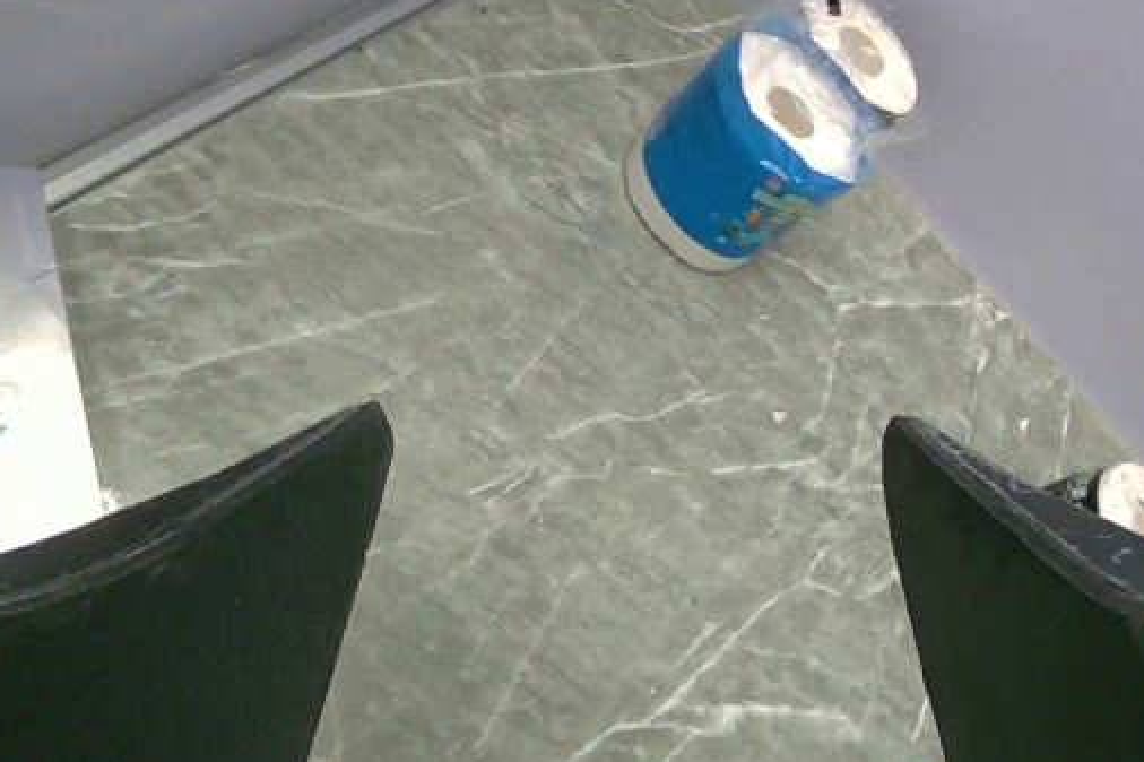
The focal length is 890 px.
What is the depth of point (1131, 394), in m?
0.74
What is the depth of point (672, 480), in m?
0.49
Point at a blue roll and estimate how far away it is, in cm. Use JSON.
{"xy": [756, 145], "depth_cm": 48.2}
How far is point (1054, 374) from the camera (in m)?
0.75
